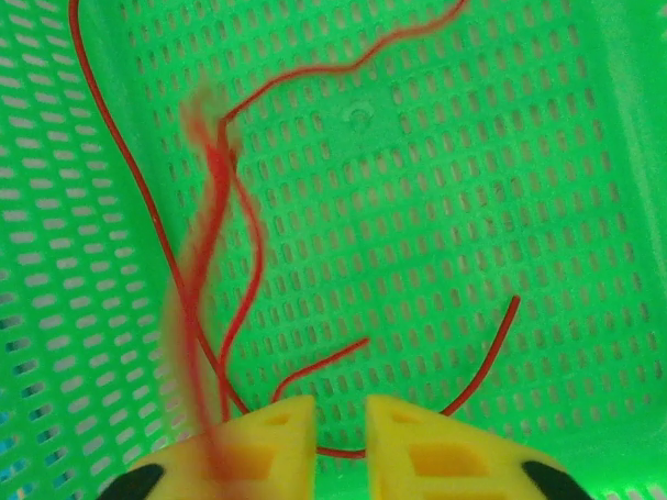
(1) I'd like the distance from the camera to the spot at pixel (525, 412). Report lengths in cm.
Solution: Approximately 16.8 cm.
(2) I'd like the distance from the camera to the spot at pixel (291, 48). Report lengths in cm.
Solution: Approximately 17.1 cm.
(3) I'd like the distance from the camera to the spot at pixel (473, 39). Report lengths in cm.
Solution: Approximately 16.1 cm.
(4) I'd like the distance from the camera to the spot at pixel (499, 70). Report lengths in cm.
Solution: Approximately 16.0 cm.
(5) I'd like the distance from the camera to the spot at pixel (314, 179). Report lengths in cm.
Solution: Approximately 17.5 cm.
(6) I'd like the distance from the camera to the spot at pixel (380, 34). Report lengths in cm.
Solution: Approximately 16.6 cm.
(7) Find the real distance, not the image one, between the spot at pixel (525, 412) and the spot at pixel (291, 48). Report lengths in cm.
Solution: Around 17.1 cm.
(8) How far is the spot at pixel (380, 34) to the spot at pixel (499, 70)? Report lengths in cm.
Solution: Roughly 4.7 cm.
